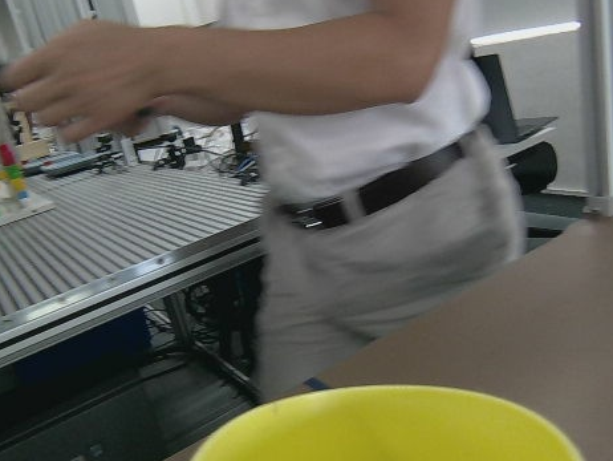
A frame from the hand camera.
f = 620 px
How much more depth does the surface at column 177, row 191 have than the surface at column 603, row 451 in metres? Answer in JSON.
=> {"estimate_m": 1.192}
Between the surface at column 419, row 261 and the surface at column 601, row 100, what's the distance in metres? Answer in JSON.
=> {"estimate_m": 0.246}
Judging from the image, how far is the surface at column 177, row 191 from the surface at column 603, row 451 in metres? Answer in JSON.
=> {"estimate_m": 1.305}
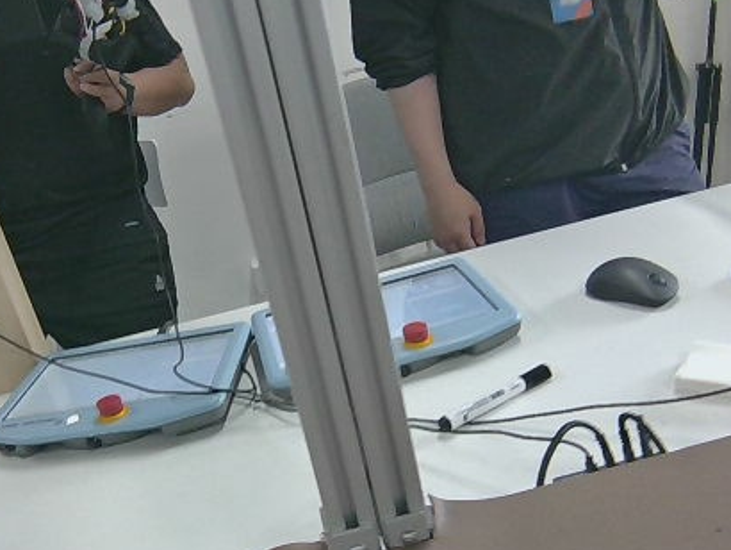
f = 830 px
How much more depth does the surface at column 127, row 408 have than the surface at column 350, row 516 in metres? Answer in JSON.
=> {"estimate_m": 0.369}
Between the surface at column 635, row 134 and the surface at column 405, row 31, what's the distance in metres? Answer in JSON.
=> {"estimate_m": 0.396}
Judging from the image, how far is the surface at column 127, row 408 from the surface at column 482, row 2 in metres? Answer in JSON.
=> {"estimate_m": 0.791}
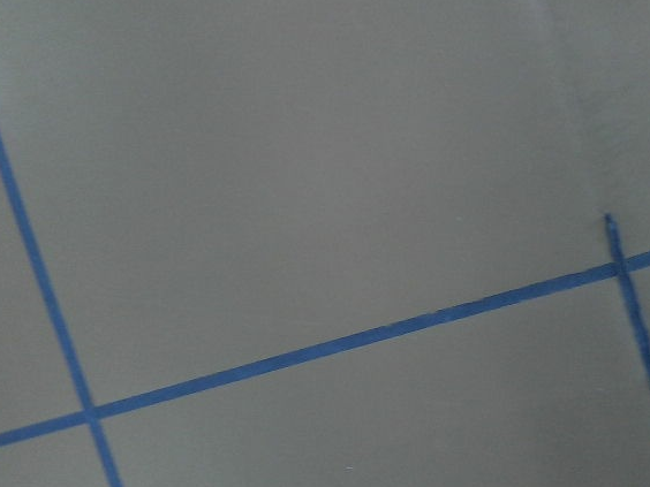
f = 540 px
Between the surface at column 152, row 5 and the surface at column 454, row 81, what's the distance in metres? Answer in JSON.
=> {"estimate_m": 0.220}
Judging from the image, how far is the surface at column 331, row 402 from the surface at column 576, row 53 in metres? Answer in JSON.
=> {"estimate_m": 0.299}
